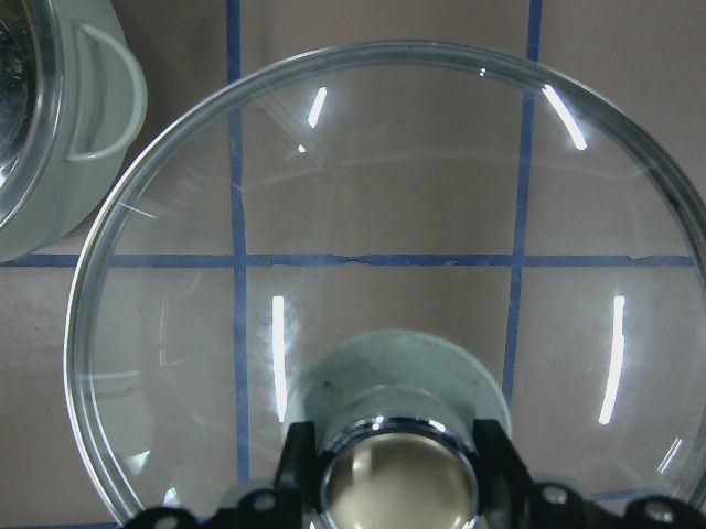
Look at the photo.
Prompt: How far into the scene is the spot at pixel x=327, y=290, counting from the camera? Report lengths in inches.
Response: 17

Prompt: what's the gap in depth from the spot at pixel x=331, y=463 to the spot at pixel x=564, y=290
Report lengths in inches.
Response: 13

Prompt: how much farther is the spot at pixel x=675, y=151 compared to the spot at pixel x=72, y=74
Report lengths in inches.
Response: 7

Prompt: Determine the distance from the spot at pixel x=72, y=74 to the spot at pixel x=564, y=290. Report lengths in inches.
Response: 16

